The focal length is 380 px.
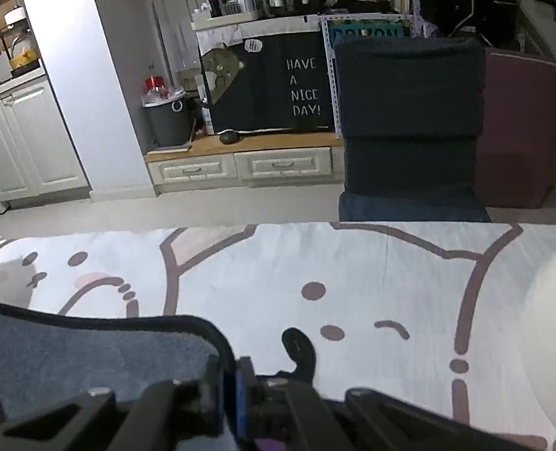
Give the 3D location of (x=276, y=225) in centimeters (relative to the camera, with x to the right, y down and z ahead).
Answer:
(-0.1, 0.0, 39.0)

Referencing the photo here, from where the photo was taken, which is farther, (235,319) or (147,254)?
(147,254)

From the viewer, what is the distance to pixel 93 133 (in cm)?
195.6

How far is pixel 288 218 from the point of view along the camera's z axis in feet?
5.774

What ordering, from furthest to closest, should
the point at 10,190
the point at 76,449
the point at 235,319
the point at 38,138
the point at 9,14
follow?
the point at 10,190 > the point at 38,138 > the point at 9,14 > the point at 235,319 > the point at 76,449

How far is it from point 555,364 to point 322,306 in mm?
180

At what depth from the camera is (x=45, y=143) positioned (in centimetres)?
204.3

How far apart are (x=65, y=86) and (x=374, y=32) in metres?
1.596

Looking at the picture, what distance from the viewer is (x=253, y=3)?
1.640 metres

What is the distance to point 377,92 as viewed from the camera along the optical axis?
0.861 metres

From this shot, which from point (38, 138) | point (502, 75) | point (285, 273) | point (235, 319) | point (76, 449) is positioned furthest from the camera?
point (38, 138)

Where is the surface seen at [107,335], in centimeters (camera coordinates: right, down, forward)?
(-8.4, 5.3, 17.1)

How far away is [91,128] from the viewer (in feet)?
6.356

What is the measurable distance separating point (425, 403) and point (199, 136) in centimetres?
204.8

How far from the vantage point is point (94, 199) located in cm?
223.5

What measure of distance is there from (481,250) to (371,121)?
64.7 centimetres

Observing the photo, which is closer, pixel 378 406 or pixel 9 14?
pixel 378 406

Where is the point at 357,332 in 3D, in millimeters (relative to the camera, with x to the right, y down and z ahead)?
(59, 76, 268)

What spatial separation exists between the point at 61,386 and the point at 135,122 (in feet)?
6.540

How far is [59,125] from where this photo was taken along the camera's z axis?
195.7cm

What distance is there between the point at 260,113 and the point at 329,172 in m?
0.455

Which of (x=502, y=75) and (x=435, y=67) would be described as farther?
(x=502, y=75)

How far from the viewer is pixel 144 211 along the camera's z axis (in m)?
2.014
